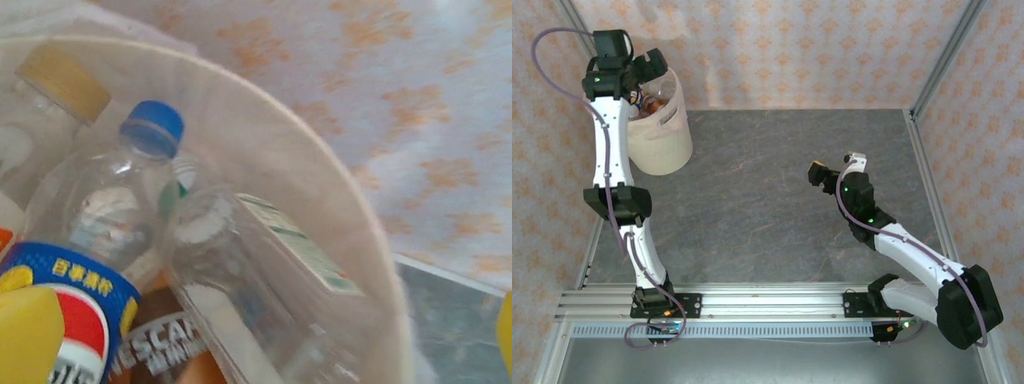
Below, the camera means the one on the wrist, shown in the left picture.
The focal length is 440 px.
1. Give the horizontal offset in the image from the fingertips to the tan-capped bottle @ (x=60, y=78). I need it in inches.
left 4.2 inches
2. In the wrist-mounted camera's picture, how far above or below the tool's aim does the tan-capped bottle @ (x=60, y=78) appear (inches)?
up 0.3 inches
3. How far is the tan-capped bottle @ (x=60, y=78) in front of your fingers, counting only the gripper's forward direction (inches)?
5.4 inches
